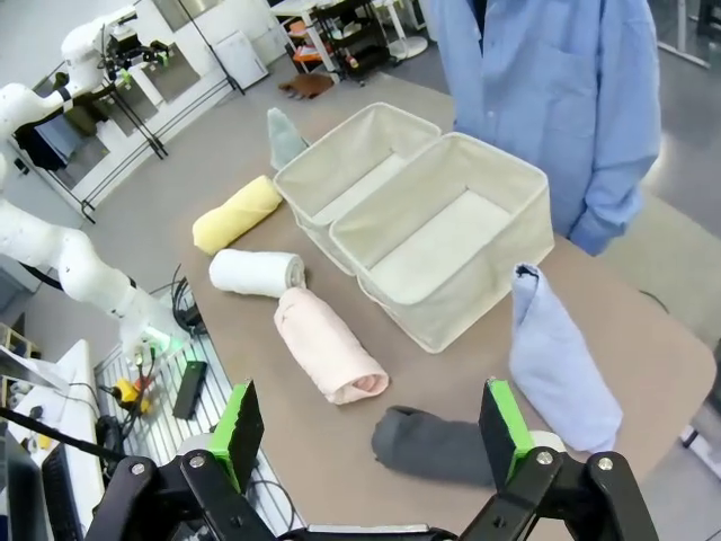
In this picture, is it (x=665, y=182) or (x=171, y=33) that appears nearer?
(x=665, y=182)

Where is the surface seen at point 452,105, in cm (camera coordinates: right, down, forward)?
(58.4, -112.6, 243.2)

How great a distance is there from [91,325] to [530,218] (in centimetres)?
315.6

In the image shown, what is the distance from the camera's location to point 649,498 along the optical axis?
3.152 feet

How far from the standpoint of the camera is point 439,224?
73.3 cm

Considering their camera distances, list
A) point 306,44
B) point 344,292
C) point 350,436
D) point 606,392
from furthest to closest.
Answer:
1. point 306,44
2. point 344,292
3. point 350,436
4. point 606,392

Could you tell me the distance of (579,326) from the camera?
53.5cm

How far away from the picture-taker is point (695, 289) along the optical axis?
1284mm

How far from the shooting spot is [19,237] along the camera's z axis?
646 millimetres

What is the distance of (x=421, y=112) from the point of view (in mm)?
2504

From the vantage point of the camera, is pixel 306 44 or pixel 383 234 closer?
pixel 383 234

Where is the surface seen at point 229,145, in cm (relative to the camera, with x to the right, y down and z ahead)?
(-111.4, -112.8, 319.5)

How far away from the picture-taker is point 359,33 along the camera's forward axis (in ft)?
8.868

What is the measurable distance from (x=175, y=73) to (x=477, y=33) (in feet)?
13.125

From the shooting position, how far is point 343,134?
0.799 m

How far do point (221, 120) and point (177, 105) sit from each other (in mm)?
639

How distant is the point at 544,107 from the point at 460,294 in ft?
1.147

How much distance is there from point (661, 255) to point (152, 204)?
3.615m

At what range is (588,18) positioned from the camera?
438mm

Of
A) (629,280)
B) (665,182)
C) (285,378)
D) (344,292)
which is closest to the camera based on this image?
(285,378)

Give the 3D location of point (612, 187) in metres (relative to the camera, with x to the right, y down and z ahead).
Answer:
(0.439, -0.162, 0.610)

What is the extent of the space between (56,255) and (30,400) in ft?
2.344
